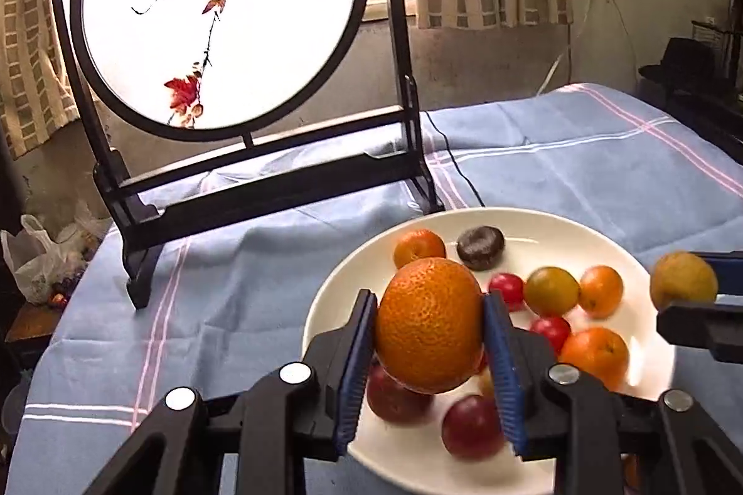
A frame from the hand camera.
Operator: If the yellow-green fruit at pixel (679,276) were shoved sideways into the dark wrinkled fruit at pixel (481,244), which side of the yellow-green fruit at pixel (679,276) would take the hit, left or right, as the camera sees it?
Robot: Left
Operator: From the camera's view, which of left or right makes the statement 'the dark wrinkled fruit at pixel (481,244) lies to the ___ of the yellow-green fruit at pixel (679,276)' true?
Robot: Left
